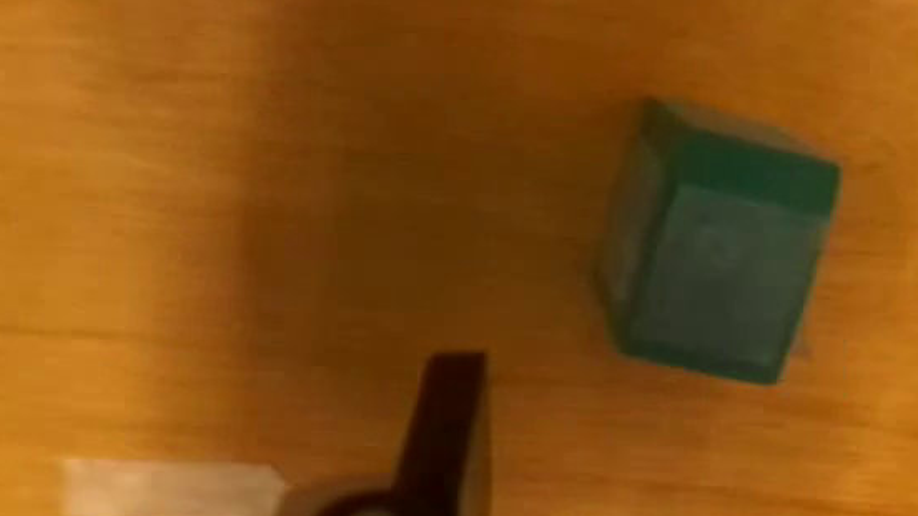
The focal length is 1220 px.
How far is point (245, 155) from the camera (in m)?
0.216
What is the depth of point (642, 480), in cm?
23.7
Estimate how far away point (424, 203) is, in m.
0.221
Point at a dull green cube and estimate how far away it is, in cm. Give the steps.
Position in the image: (725, 197)
Edges: (677, 365), (747, 121)
Span in pixels = sqrt((747 - 677)^2 + (365 - 121)^2) = 254 px
Physical span: about 4.1 cm
Depth = focal length * physical span / span in pixels = 1220 * 4.1 / 254 = 19.7 cm
